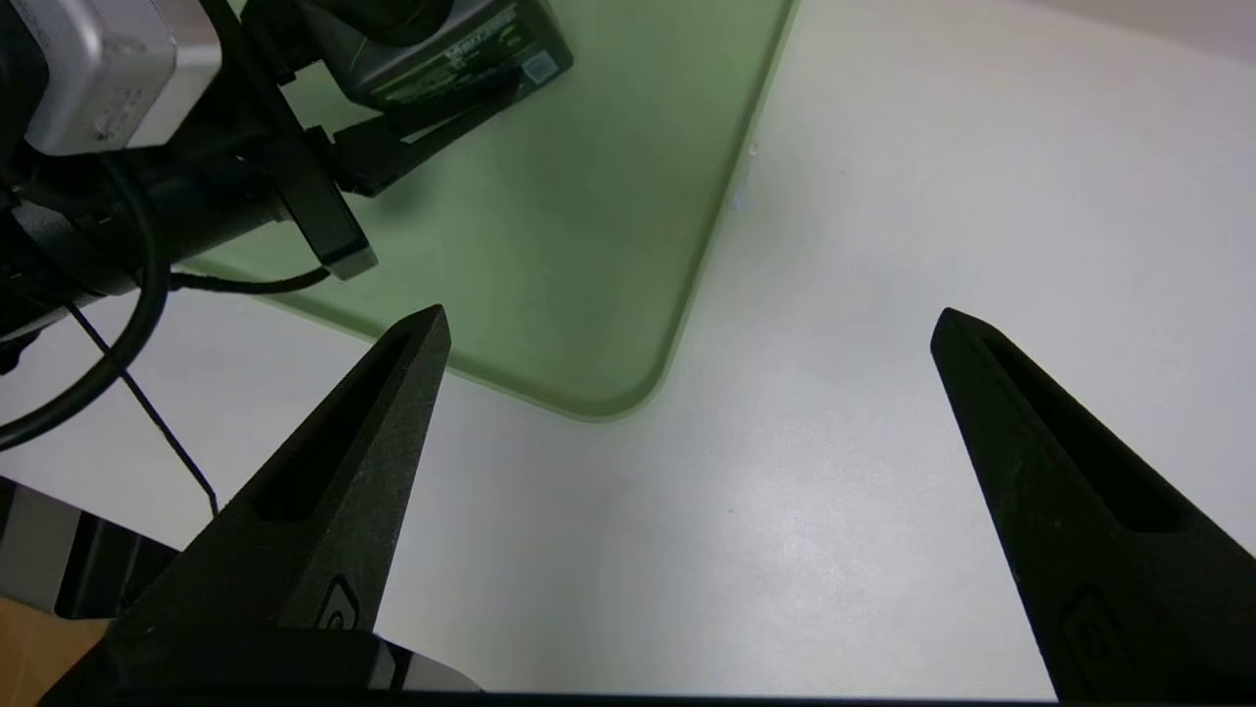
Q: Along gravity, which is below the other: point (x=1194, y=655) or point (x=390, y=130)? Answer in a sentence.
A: It's point (x=390, y=130).
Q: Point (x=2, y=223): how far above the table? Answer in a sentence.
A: Its height is 0.146 m.
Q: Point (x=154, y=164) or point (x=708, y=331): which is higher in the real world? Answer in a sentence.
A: Point (x=154, y=164) is higher.
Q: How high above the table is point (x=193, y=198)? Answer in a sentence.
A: It's 0.123 m up.
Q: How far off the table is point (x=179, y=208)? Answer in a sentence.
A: It's 0.124 m up.
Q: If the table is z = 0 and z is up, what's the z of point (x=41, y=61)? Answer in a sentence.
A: It's 0.180 m up.
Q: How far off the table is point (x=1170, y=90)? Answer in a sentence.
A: It's 0.000 m up.
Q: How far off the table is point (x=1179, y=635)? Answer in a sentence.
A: Its height is 0.226 m.
